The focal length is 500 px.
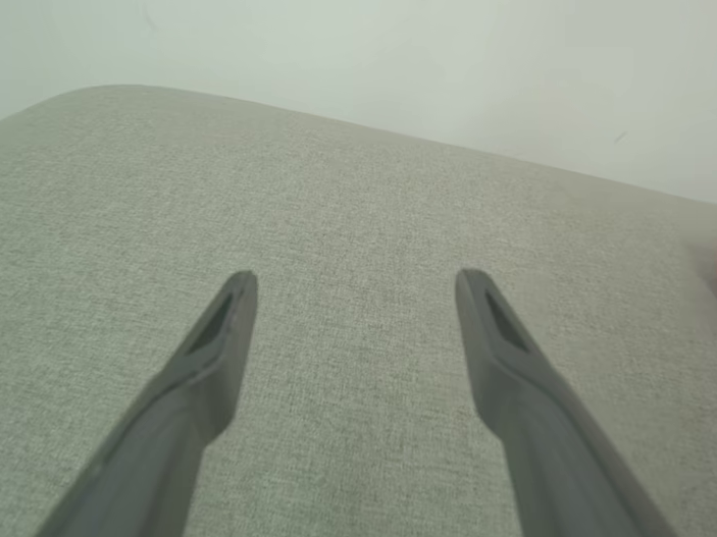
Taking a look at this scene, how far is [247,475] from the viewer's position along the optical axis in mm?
176

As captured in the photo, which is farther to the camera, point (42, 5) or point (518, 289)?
point (42, 5)

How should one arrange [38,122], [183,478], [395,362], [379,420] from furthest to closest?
[38,122]
[395,362]
[379,420]
[183,478]

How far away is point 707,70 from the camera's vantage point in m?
0.552

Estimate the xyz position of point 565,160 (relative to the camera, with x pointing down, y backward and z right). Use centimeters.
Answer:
(-13.8, -62.9, 26.5)

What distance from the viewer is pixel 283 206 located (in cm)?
30.0

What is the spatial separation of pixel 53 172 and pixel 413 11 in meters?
0.425

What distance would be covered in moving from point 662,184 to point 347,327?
22.79 inches

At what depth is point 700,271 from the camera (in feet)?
1.052

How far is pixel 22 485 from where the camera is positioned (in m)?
0.163

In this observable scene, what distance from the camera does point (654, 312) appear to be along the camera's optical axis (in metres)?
0.274

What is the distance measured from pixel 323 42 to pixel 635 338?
1.601 feet

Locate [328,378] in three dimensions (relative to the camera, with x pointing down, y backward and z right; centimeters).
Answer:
(4.7, -20.8, -1.2)

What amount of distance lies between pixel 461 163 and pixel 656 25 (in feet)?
1.077

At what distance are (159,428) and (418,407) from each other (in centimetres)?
14.8

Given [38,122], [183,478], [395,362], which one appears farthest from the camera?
[38,122]

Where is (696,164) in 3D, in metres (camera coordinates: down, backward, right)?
(-0.131, -0.612, 0.425)

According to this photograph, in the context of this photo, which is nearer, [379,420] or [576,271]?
[379,420]

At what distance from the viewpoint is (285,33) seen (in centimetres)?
58.5

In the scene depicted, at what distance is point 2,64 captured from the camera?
63.9 centimetres

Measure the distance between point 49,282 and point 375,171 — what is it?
0.220 meters

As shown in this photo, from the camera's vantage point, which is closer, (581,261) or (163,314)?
(163,314)

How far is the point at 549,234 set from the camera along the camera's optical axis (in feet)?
1.055
